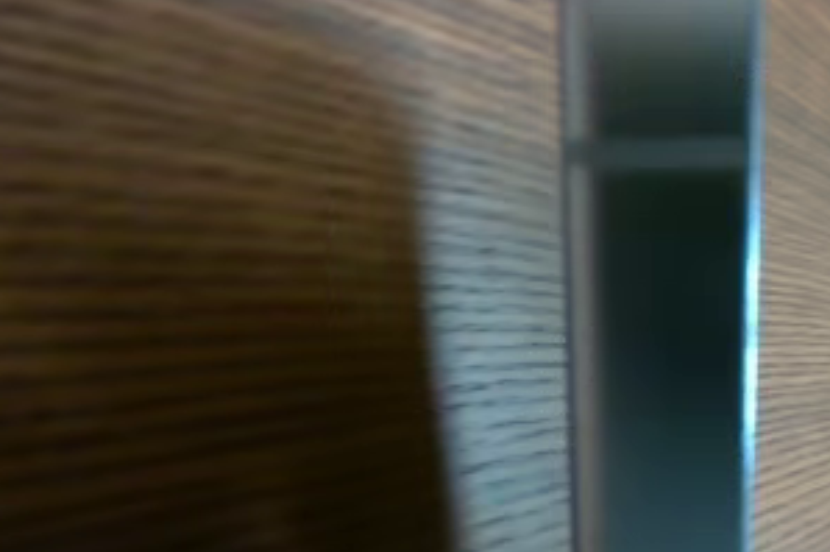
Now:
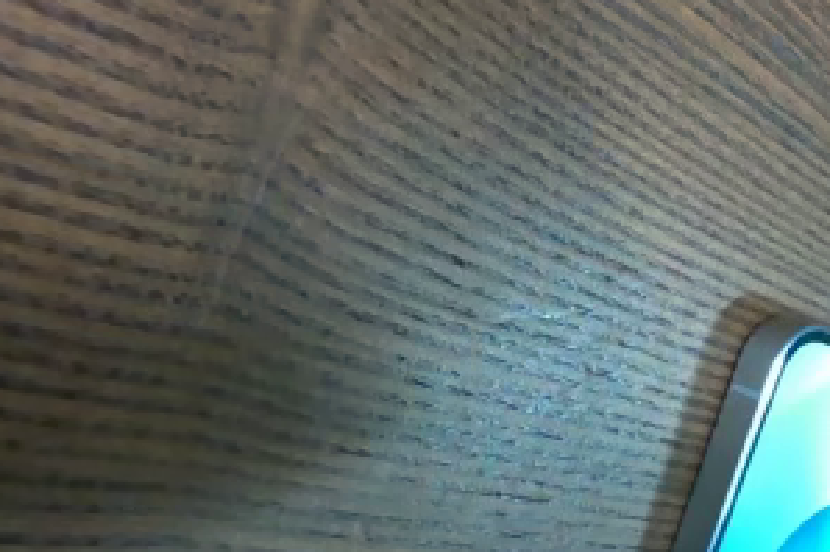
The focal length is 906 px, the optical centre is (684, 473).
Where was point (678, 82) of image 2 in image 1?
out of view
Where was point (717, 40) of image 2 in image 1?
out of view
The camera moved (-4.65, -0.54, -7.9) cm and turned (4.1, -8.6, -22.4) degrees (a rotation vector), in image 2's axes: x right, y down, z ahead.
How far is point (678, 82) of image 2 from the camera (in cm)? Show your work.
Match in image 1: out of view, so can't triangulate
Depth ≈ 10.7 cm
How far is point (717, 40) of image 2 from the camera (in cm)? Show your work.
Match in image 1: out of view, so can't triangulate
Depth ≈ 10.9 cm
